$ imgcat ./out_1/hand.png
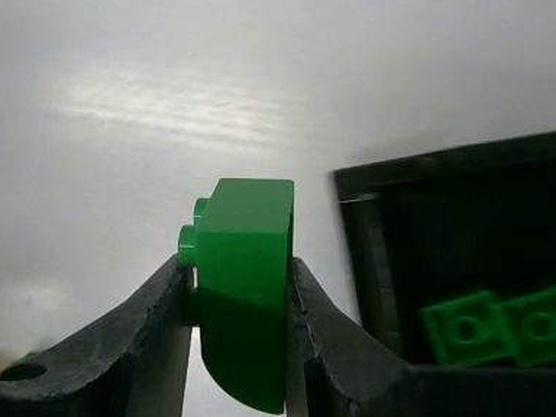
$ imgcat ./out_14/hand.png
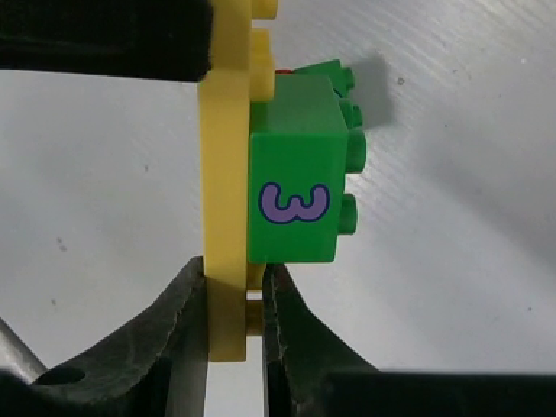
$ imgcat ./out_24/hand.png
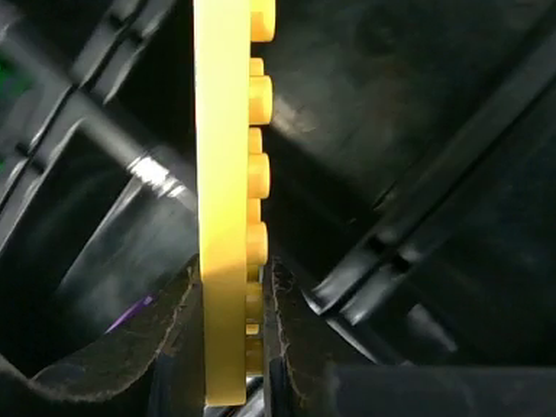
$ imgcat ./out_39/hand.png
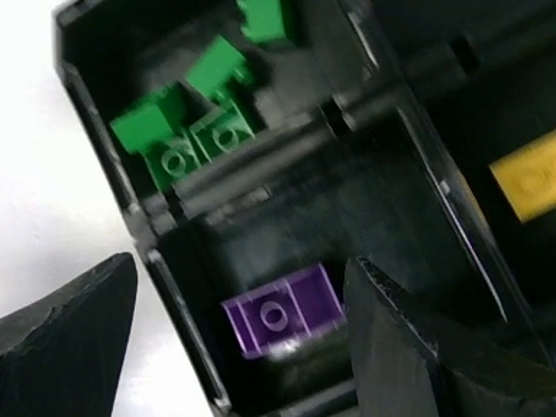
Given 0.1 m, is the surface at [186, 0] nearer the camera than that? no
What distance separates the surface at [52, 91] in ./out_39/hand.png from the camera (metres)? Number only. 0.381
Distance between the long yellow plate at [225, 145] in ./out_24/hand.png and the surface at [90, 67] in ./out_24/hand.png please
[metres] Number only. 0.112
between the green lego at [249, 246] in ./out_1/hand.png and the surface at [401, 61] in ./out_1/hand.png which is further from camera surface at [401, 61] in ./out_1/hand.png
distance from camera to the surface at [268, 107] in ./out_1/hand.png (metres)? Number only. 0.298
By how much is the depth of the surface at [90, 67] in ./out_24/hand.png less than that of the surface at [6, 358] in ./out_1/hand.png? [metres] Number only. 0.129
